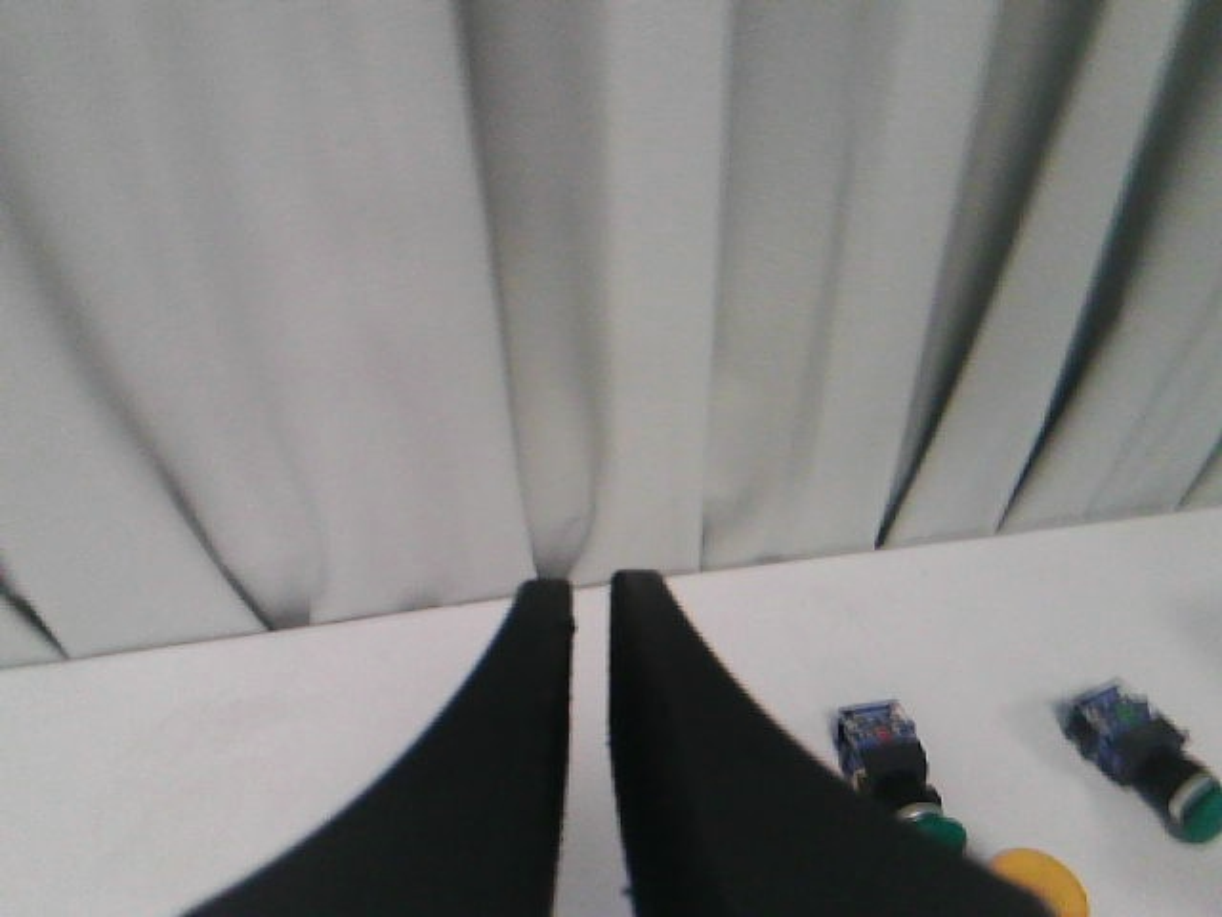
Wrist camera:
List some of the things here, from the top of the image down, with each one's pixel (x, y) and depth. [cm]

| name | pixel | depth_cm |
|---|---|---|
| white curtain | [316, 312] | 41.5 |
| orange ball | [1039, 874] | 36.6 |

